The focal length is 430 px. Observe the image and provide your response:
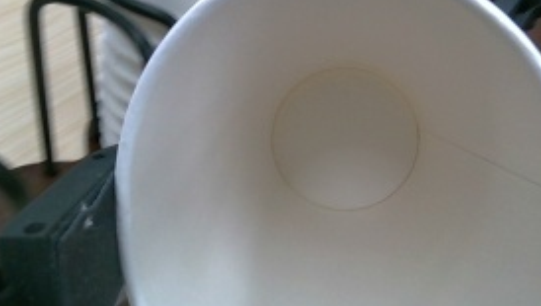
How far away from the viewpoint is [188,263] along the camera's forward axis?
88 millimetres

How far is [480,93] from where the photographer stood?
0.080m

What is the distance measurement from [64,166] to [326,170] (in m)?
0.194

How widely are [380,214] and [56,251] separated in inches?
3.35

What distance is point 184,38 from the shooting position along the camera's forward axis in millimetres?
71

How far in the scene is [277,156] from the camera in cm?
12.8

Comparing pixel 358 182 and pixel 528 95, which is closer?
pixel 528 95

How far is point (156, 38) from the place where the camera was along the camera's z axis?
0.653ft

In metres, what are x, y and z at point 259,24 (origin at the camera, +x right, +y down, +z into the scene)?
(-0.002, -0.024, 0.080)

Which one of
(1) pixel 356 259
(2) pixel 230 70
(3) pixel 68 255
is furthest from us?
(1) pixel 356 259

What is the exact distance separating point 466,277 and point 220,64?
66mm

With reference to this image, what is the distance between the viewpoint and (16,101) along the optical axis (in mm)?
301

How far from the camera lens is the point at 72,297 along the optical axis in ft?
0.215

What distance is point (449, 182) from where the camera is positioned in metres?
0.098

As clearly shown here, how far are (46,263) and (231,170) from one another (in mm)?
49

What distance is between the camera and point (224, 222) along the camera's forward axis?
9.9 centimetres

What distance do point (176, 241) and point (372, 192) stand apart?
0.063 m

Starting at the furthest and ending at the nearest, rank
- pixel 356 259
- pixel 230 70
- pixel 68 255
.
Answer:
1. pixel 356 259
2. pixel 230 70
3. pixel 68 255

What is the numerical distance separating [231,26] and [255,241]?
5.2cm

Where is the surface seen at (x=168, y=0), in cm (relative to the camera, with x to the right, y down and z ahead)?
(-4.5, -6.8, 18.9)

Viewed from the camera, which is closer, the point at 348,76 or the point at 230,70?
the point at 230,70

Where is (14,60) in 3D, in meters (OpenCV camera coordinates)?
(-0.195, -0.071, 0.329)

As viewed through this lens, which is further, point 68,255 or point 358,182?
point 358,182
